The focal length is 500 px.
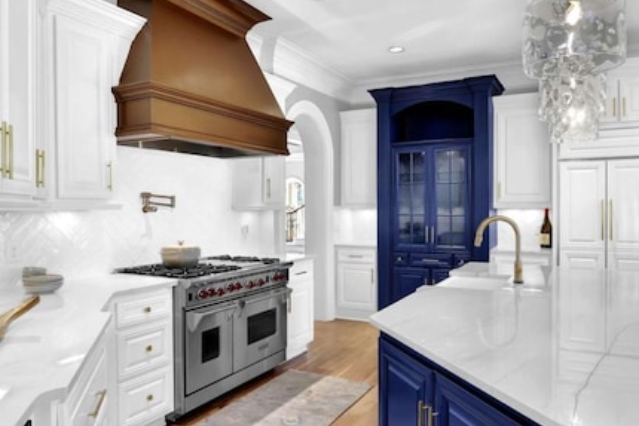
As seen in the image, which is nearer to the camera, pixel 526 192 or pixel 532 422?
pixel 532 422

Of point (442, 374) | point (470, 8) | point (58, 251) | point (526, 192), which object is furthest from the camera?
point (526, 192)

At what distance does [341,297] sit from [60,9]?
4.28 metres

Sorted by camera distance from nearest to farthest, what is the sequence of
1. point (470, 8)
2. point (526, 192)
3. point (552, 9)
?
point (552, 9), point (470, 8), point (526, 192)

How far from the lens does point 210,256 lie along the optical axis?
4.20m

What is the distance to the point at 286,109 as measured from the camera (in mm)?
4974

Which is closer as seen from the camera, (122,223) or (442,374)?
(442,374)

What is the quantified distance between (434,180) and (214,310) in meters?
3.09

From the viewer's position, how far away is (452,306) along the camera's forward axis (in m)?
2.06

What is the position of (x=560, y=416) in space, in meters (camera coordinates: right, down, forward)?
(0.49, 0.41, 0.99)

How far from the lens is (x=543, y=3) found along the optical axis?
2.36 meters

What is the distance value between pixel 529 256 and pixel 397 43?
2437 mm

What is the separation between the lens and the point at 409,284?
18.2 ft

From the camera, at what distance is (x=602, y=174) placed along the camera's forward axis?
14.5 feet

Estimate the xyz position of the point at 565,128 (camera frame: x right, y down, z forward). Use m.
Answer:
(1.45, -0.50, 2.90)

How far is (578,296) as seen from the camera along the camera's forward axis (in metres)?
2.29

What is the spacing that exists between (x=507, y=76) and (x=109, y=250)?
171 inches

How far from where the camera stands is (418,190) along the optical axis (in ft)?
18.3

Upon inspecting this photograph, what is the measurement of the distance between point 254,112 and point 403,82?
2.83 m

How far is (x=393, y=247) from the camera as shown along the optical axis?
5669 millimetres

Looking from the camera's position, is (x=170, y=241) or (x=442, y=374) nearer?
(x=442, y=374)

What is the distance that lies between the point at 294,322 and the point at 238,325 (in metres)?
0.90

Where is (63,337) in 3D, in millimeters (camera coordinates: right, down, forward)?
(-885, 432, 1748)
